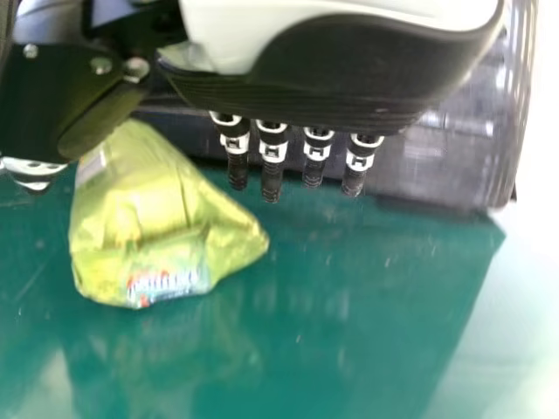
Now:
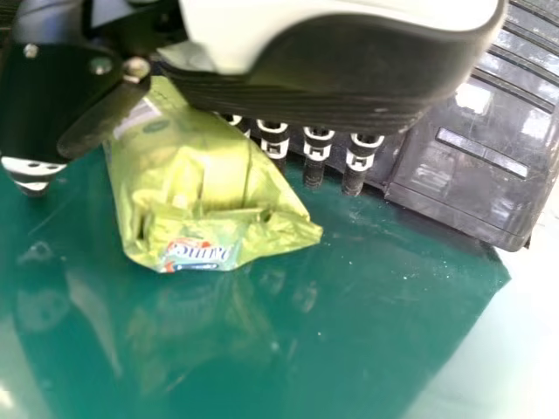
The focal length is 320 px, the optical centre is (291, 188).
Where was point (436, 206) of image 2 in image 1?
[409, 184]
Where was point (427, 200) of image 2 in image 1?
[399, 180]
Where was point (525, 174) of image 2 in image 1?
[491, 130]
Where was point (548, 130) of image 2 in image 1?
[504, 81]
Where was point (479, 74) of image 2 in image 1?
hidden
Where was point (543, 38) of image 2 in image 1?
out of view
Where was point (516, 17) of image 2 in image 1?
out of view
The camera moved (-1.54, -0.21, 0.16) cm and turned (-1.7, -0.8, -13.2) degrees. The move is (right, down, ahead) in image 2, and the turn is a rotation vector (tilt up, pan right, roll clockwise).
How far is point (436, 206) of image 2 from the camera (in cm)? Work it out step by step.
Same point in image 1: (409, 184)
Lens distortion: too large to triangulate
Estimated depth ~ 18.7 cm
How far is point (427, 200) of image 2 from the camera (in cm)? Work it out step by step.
Same point in image 1: (399, 180)
Lens distortion: too large to triangulate
Estimated depth ~ 18.8 cm
